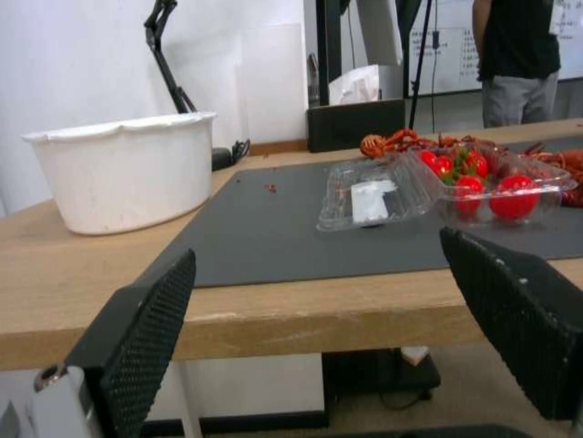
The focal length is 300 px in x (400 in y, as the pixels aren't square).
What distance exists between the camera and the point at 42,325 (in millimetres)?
221

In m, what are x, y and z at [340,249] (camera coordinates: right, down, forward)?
(0.043, 0.018, 0.255)

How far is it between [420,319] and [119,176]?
1.043 feet

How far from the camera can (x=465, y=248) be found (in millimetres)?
107

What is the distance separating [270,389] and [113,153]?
32.44 inches

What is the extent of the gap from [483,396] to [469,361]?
0.147m

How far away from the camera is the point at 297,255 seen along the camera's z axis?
0.257 metres

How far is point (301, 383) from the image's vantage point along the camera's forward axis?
969 mm

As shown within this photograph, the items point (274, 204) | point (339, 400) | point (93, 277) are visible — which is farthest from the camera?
point (339, 400)

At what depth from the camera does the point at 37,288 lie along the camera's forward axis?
0.272m

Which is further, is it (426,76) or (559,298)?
(426,76)

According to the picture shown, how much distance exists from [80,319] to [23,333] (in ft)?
0.131

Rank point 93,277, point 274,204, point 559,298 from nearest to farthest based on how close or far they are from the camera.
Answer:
point 559,298 < point 93,277 < point 274,204

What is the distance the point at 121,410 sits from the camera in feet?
0.228

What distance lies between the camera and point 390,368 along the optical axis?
111.7 cm

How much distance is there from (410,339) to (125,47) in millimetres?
895

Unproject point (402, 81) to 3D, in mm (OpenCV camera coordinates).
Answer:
(901, -843, 2375)

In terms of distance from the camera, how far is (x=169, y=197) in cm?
35.5

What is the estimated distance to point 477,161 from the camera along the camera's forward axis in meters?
0.327

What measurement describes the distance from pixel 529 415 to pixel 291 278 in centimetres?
117.7

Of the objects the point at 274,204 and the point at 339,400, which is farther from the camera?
the point at 339,400

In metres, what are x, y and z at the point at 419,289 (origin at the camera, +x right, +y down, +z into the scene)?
(0.086, 0.033, 0.196)

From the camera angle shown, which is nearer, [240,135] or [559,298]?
[559,298]
